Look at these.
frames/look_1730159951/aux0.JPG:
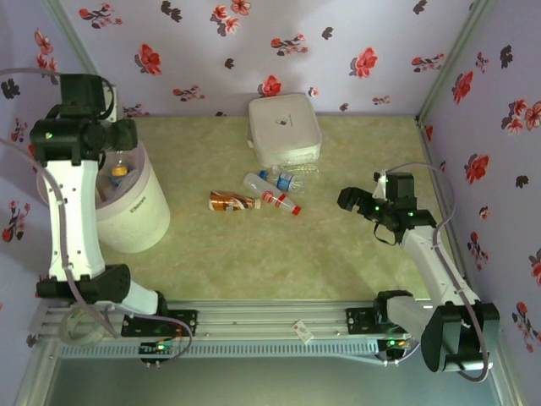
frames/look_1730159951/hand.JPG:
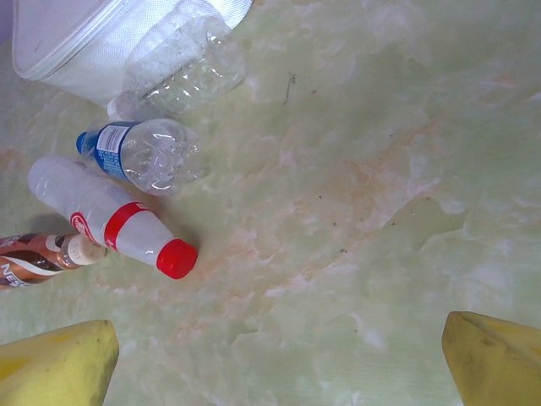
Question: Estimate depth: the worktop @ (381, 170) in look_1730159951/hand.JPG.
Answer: Approx. 21.8cm

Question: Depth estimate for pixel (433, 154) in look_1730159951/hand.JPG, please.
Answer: Approx. 20.3cm

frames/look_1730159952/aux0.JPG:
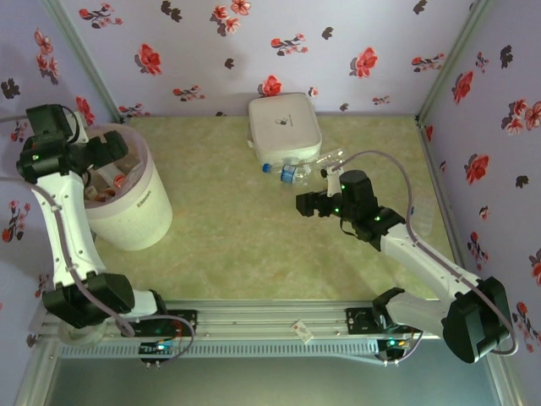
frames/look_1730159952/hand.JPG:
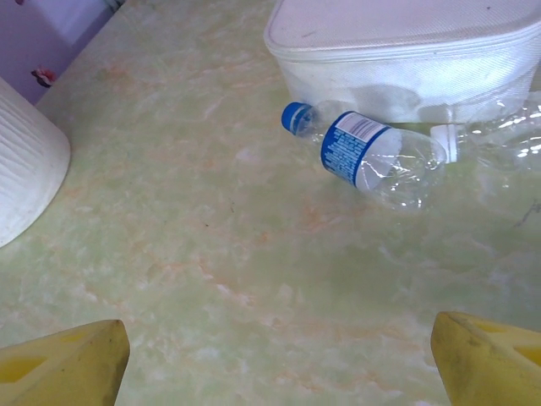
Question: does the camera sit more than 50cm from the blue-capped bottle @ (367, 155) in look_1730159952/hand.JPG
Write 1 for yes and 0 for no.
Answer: 0

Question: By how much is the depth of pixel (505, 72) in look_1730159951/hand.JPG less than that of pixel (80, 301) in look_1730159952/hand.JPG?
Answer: 15.3cm

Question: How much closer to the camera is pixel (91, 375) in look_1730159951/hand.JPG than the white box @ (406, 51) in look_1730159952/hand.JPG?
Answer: 16.3cm

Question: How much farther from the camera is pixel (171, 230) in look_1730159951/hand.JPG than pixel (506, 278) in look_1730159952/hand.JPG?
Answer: 7.4cm

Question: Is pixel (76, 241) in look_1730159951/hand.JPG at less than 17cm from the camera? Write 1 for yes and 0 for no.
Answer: 0

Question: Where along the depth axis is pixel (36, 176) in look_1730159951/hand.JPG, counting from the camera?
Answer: Approx. 32.7cm

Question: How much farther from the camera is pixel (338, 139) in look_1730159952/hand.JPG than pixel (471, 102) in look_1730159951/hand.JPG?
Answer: 7.2cm

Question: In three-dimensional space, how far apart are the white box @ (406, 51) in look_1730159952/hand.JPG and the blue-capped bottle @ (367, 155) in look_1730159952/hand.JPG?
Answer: Approx. 8.3cm

